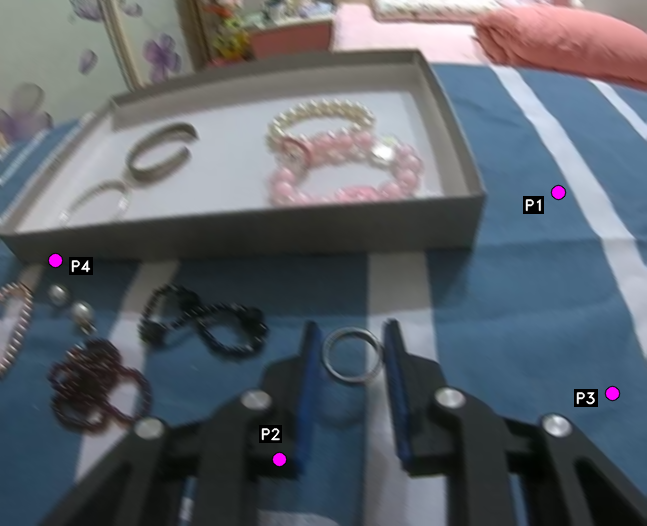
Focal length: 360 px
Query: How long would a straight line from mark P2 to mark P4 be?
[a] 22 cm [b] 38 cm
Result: [a] 22 cm
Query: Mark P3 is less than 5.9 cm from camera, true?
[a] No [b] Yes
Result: [a] No
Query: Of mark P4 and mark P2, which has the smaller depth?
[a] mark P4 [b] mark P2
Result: [b] mark P2
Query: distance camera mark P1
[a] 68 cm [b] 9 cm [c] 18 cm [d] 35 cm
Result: [c] 18 cm
